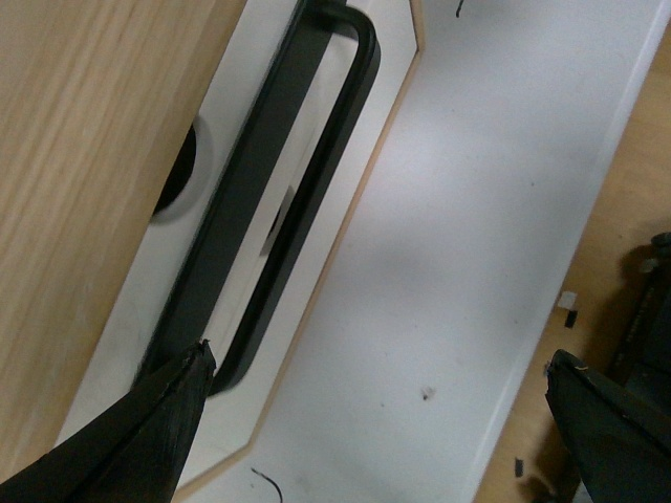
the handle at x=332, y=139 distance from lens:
0.165 m
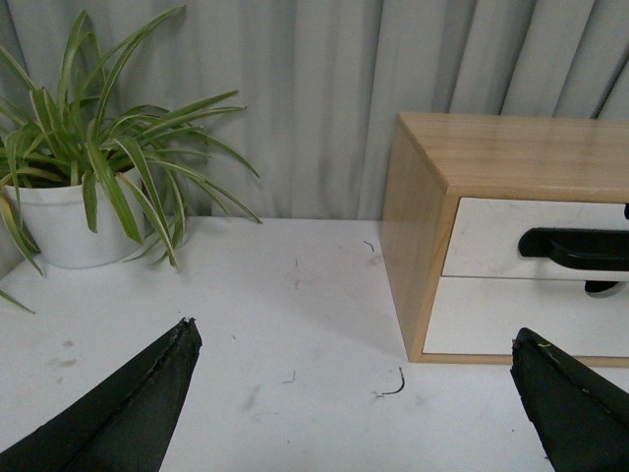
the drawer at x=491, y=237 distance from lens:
0.340 m
